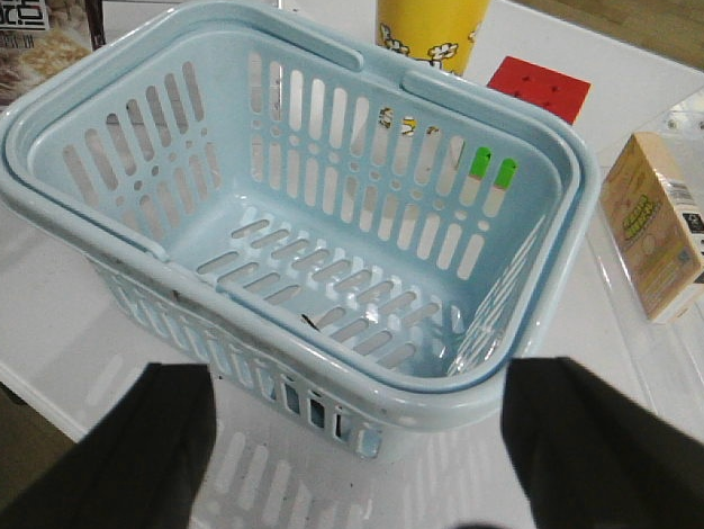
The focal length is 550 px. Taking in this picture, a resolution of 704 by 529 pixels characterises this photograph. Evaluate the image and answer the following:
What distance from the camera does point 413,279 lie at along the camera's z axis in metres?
0.49

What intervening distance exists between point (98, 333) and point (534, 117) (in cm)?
36.1

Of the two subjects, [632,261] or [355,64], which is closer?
[355,64]

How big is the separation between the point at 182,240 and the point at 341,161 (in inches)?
6.24

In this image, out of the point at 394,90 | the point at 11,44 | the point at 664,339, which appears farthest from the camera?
the point at 11,44

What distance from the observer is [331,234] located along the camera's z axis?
1.663 feet

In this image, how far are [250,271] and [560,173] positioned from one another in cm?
26.4

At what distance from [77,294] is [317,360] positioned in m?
0.31

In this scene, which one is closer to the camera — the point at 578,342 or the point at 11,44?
the point at 578,342

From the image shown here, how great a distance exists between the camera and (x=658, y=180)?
1.563 feet

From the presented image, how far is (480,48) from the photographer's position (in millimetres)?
730

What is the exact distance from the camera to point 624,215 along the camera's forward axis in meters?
0.52

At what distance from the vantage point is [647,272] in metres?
0.49

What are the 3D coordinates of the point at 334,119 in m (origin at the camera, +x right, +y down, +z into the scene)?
(-0.014, -0.114, 0.434)

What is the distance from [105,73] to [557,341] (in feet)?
1.31

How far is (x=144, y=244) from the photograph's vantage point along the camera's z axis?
27.0 centimetres

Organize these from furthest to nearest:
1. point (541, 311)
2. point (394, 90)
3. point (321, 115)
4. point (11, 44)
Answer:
point (11, 44)
point (321, 115)
point (394, 90)
point (541, 311)

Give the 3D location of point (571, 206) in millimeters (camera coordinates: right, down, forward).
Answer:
(122, -32, 309)

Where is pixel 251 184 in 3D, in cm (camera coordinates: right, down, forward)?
(-9.5, -7.6, 51.8)

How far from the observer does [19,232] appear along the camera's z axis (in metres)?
0.49

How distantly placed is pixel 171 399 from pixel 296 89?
14.54 inches

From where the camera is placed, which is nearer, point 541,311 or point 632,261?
point 541,311

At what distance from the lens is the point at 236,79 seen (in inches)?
17.07
